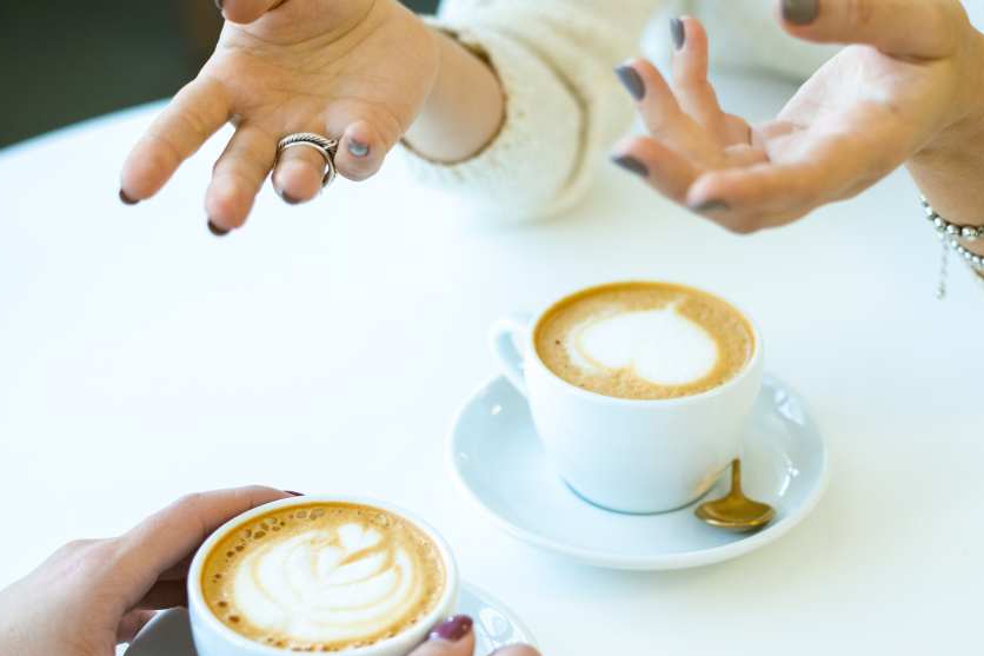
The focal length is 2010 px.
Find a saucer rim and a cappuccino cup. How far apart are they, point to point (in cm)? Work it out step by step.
Saucer rim: at (647, 560), depth ≈ 77.9 cm
Cappuccino cup: at (314, 611), depth ≈ 69.8 cm
Gap across the image ≈ 11.9 cm
Depth gap = 77.9 - 69.8 = 8.1 cm
Straight-line distance = √(gap across the image² + depth gap²) = √(11.9² + 8.1²) = 14.4 cm
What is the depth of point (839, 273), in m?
1.01
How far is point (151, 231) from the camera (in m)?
1.03
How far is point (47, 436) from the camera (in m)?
0.88
